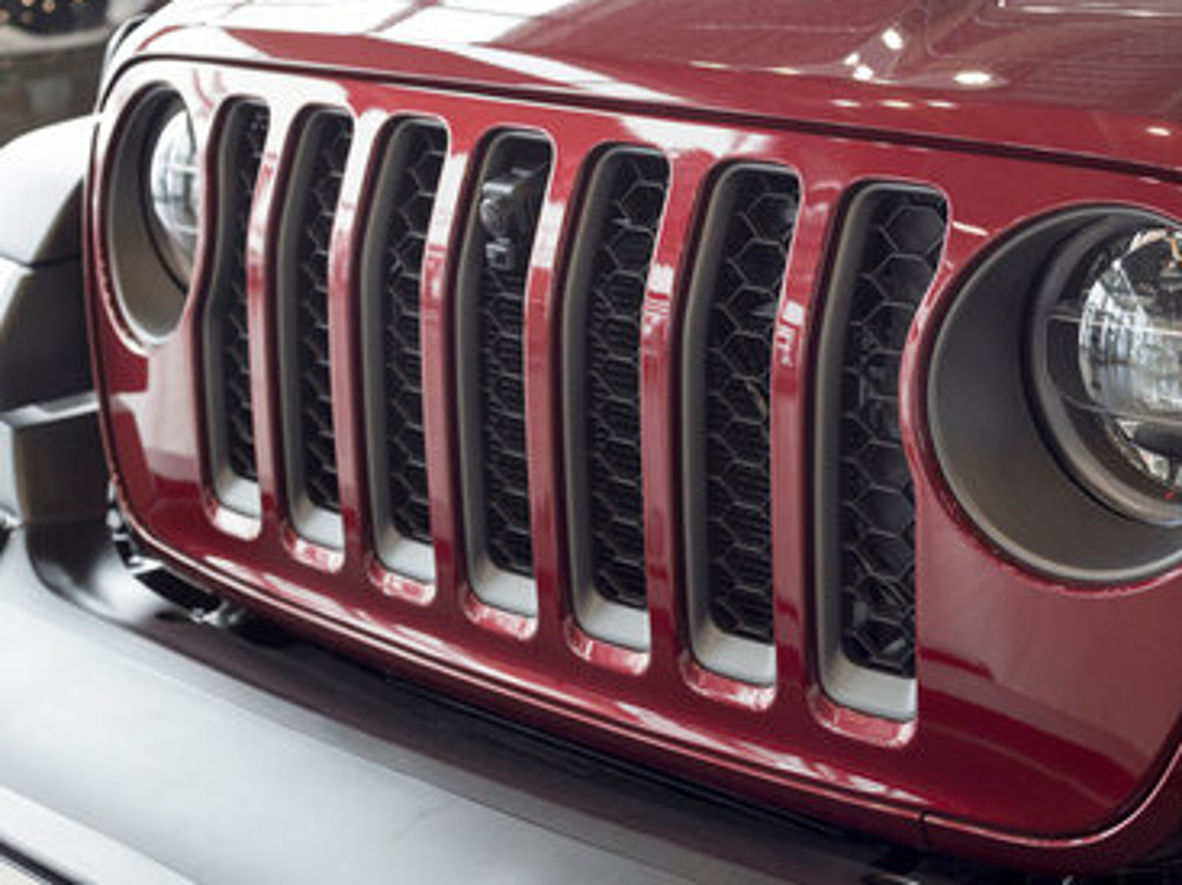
Operator: Tell me the actual length of the black mesh grille insert near [874, 423].
Robot: 0.30 meters
Operator: The headlight lens near [1151, 371] and the red hood near [1074, 8]: distance?
Robot: 0.26 meters
